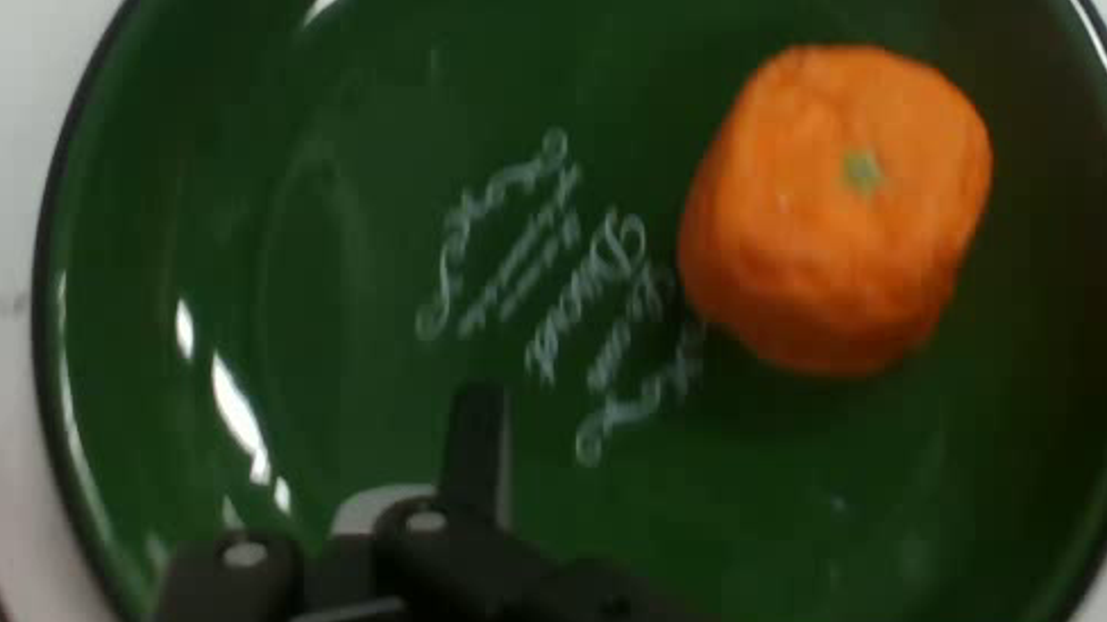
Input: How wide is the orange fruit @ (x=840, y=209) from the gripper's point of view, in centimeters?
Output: 5.2cm.
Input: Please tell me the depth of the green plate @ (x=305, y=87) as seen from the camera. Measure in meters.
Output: 0.311m.
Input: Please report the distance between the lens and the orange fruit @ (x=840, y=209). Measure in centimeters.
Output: 24.6cm.
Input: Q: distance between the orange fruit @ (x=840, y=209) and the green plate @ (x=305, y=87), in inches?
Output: 5.1in.
